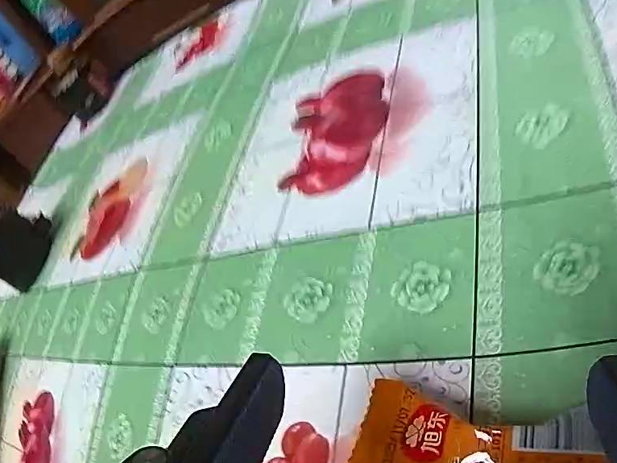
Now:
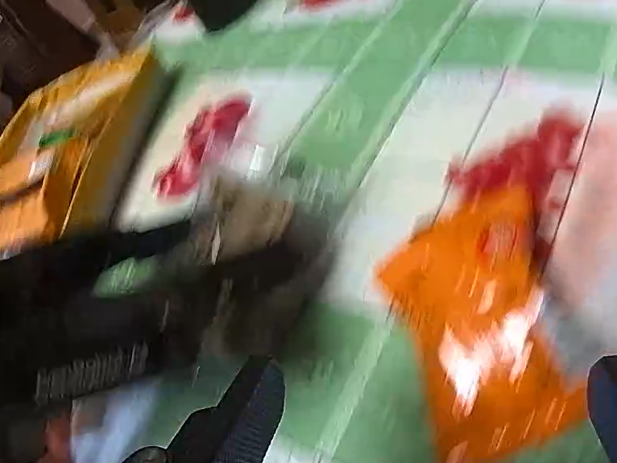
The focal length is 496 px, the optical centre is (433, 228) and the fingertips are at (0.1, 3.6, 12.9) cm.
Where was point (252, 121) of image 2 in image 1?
[58, 433]
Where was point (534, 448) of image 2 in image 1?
out of view
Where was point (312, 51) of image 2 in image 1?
[89, 330]
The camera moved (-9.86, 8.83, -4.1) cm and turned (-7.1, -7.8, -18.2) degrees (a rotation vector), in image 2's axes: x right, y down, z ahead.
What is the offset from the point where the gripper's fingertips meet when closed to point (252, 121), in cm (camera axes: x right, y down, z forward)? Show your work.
Same point in image 1: (58, 433)
Lens distortion: too large to triangulate
Estimated depth ≈ 29.1 cm
Right of the camera ≈ -11.3 cm
Down from the camera ≈ -6.7 cm
Offset = (right, down, depth) − fingertips = (-11.3, -6.7, 29.1) − (0.1, 3.6, 12.9) = (-11.4, -10.3, 16.2) cm
Between the fingers? no
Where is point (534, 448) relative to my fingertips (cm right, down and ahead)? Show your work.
Same point in image 1: out of view, so can't triangulate
Estimated depth ≈ 14.3 cm
Right of the camera ≈ 3.2 cm
Down from the camera ≈ 6.9 cm
Offset = (right, down, depth) − fingertips = (3.2, 6.9, 14.3) − (0.1, 3.6, 12.9) = (3.1, 3.3, 1.4) cm
Between the fingers? no
